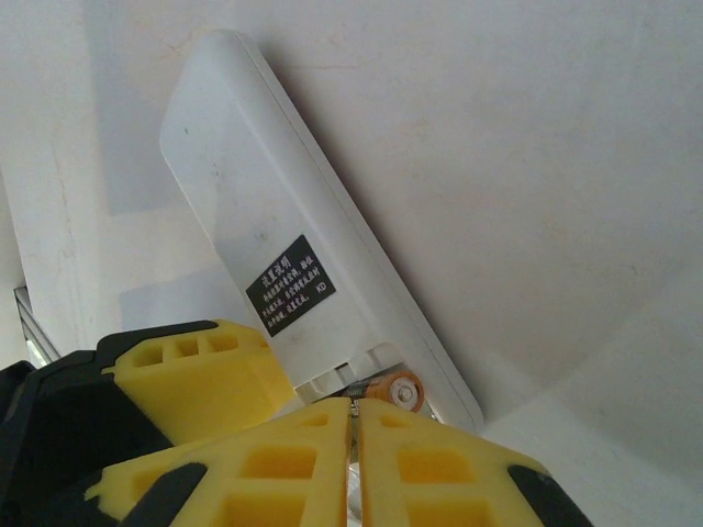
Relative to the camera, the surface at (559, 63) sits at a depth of 8cm.
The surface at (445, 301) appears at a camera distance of 11cm.
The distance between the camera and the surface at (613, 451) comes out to 9cm.
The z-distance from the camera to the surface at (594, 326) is 9cm.
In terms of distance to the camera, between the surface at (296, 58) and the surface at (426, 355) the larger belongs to the surface at (296, 58).
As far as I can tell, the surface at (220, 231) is 14cm from the camera.
